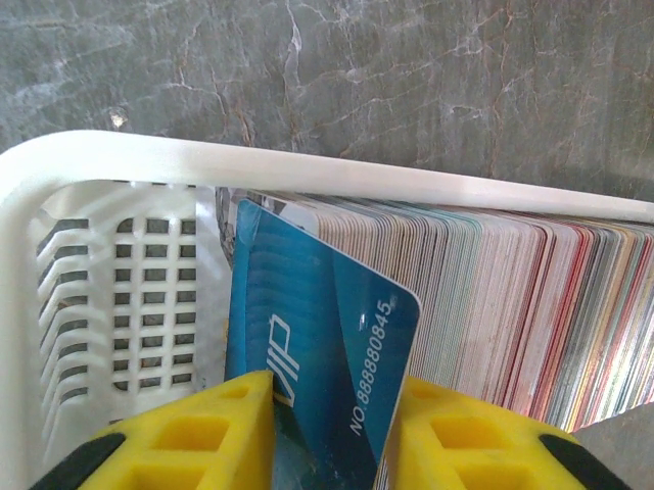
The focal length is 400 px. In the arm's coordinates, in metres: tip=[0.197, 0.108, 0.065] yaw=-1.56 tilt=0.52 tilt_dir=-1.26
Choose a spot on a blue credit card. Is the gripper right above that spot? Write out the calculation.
Blue credit card: at (327, 336)
Spot straight below the gripper: (332, 391)
Gap right in the picture ≈ -0.007 m
Gap up in the picture ≈ 0.021 m
Picture right, in the arm's axes = (cos(yaw), sin(yaw)) = (cos(-1.56), sin(-1.56)) = (0.011, -1.000)
Picture up, in the arm's axes = (-sin(yaw), cos(yaw)) = (1.000, 0.011)
Move = gap right × picture right + gap up × picture up = -0.007 × (0.011, -1.000) + 0.021 × (1.000, 0.011) = (0.021, 0.007) m
New position = tip + move = (0.197, 0.108) + (0.021, 0.007) = (0.218, 0.115) m
Distance to move = √(0.021² + 0.007²) = 0.022 m
Lined up (within 0.02 m)? 0.022 ≥ 0.02, so no
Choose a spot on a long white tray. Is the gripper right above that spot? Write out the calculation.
Long white tray: at (133, 163)
Spot straight below the gripper: (332, 391)
Gap right in the picture ≈ -0.035 m
Gap up in the picture ≈ 0.053 m
Picture right, in the arm's axes = (cos(yaw), sin(yaw)) = (cos(-1.56), sin(-1.56)) = (0.011, -1.000)
Picture up, in the arm's axes = (-sin(yaw), cos(yaw)) = (1.000, 0.011)
Move = gap right × picture right + gap up × picture up = -0.035 × (0.011, -1.000) + 0.053 × (1.000, 0.011) = (0.053, 0.036) m
New position = tip + move = (0.197, 0.108) + (0.053, 0.036) = (0.250, 0.144) m
Distance to move = √(0.053² + 0.036²) = 0.064 m
Lined up (within 0.02 m)? 0.064 ≥ 0.02, so no
